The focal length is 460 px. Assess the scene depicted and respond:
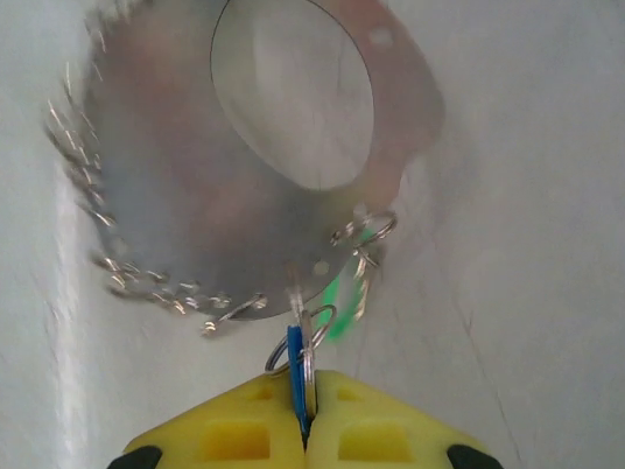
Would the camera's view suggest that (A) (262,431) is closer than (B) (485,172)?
Yes

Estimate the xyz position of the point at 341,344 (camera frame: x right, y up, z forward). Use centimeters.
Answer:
(1.1, -4.3, 17.9)

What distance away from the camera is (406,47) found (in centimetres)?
20.7

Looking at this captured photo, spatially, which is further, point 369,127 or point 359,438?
point 369,127

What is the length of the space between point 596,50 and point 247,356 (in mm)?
208

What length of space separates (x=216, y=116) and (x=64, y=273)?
8.8 centimetres

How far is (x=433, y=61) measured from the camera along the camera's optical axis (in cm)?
20.7

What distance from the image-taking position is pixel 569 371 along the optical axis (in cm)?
18.3

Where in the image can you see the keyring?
(163, 189)

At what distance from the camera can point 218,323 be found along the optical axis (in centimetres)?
17.7

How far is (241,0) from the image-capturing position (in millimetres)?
207

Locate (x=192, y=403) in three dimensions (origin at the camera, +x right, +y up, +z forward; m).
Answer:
(-0.045, -0.063, 0.171)

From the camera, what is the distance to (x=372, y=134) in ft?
0.648

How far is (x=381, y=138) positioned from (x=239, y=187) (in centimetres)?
6.4

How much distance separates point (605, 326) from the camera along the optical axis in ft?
0.615

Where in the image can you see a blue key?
(295, 361)

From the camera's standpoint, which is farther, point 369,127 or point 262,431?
point 369,127

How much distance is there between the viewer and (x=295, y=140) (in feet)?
0.639

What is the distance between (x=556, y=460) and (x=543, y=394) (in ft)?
0.077
